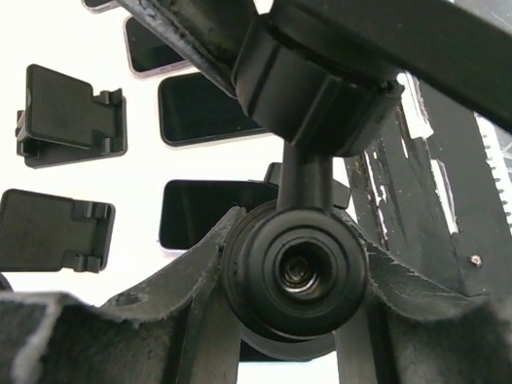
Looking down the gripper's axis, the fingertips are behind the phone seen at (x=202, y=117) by 9.2 in.
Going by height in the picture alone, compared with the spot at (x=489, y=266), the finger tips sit higher.
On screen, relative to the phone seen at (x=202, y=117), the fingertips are lower.
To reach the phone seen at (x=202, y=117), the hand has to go left.
